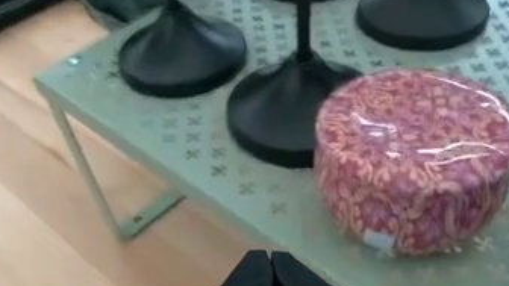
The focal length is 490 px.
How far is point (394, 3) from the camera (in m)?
0.255
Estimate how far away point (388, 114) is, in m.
0.151
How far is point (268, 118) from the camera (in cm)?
20.3
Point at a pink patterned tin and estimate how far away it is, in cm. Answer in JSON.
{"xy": [418, 155], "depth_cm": 14.0}
